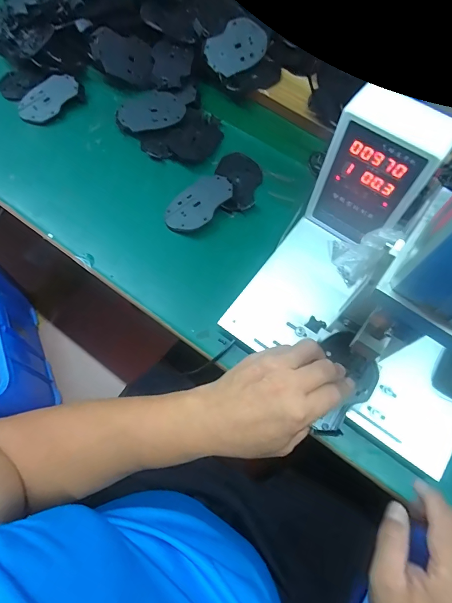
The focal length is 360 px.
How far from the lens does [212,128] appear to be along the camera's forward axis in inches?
24.33

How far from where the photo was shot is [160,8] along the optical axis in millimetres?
651

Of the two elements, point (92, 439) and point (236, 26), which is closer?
point (92, 439)

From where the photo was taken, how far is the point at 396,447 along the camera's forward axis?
40.5 centimetres

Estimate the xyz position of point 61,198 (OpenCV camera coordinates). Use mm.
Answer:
(-257, -161, 563)

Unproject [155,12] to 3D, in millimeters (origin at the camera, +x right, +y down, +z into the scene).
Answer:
(-128, -522, 652)

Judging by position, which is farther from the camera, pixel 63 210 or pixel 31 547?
pixel 63 210

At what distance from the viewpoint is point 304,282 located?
0.488 metres

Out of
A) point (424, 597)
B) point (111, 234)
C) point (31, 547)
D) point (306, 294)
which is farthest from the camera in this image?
point (111, 234)

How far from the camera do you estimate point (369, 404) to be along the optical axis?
1.363 ft

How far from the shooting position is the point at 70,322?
4.339 feet

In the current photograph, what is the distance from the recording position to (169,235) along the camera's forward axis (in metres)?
0.537

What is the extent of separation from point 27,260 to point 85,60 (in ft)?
2.613

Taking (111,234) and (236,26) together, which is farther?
(236,26)

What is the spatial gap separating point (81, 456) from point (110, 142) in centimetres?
49.4

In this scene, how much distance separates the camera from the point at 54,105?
628 mm

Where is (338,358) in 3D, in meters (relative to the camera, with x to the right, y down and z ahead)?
(0.125, 0.064, 0.403)

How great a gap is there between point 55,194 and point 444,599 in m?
0.661

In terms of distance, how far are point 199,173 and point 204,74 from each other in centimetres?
20.6

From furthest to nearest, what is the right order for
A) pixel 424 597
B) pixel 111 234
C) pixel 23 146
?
pixel 23 146
pixel 111 234
pixel 424 597

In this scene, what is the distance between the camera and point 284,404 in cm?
32.2

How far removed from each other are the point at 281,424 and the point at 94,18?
765mm
